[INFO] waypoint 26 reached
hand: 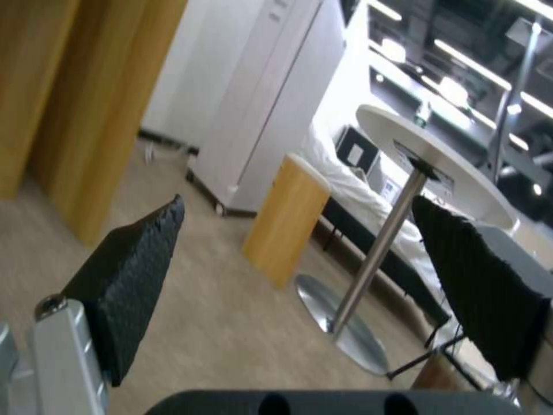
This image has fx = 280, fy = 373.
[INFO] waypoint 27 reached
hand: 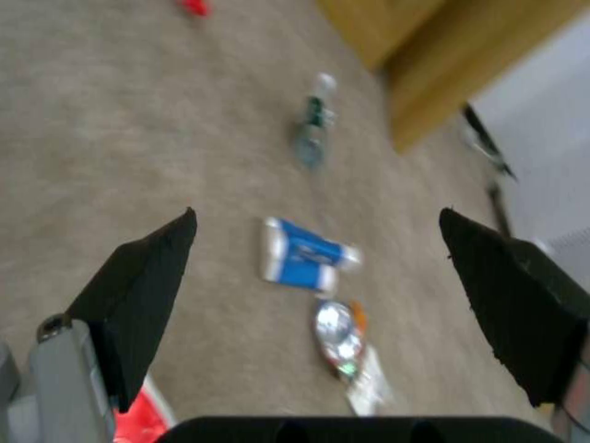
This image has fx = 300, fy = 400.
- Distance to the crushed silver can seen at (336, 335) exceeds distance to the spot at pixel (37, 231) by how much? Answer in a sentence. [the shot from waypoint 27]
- Relative to the camera, the crushed silver can seen at (336, 335) is deeper than the spot at pixel (37, 231) by 0.16 metres.
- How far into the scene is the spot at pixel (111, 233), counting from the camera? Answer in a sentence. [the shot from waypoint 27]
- The spot at pixel (111, 233) has a depth from the camera of 0.28 metres.
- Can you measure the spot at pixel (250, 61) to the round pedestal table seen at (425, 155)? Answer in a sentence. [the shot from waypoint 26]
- The actual distance between the spot at pixel (250, 61) and the round pedestal table seen at (425, 155) is close to 0.85 metres.
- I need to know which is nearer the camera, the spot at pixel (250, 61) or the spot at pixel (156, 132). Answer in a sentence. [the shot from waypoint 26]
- For the spot at pixel (250, 61) versus the spot at pixel (156, 132), closer to the camera is the spot at pixel (250, 61).
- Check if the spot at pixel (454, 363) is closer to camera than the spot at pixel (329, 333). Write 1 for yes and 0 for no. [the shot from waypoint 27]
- 0
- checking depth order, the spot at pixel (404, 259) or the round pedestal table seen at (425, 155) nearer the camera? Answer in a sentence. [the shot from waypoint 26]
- Looking at the spot at pixel (404, 259) and the round pedestal table seen at (425, 155), the camera sits closer to the round pedestal table seen at (425, 155).
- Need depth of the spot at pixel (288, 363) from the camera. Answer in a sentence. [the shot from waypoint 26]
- The camera sees the spot at pixel (288, 363) at a depth of 0.87 metres.
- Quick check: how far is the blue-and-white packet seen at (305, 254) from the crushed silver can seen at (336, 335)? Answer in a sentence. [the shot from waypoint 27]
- Taking depth into account, the blue-and-white packet seen at (305, 254) and the crushed silver can seen at (336, 335) are 0.10 metres apart.
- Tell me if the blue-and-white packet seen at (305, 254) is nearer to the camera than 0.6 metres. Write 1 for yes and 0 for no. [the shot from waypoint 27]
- 1
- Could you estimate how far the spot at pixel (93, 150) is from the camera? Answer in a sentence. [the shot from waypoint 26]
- The camera sees the spot at pixel (93, 150) at a depth of 0.68 metres.
